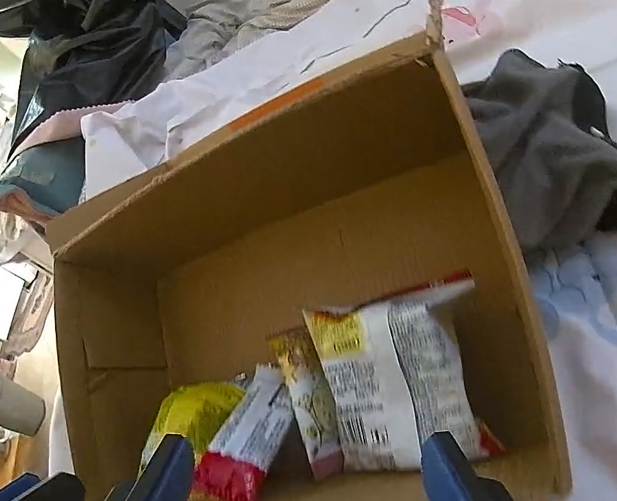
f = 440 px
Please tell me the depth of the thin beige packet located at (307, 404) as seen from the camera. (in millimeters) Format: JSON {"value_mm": 234}
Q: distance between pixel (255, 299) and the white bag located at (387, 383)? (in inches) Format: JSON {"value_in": 5.0}
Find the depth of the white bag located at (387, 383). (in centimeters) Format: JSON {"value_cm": 20.5}
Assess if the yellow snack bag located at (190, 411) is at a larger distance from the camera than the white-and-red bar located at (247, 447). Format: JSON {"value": true}
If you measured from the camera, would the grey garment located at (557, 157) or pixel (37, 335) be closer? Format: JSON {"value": "grey garment located at (557, 157)"}
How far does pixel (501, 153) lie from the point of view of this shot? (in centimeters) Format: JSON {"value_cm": 24.3}
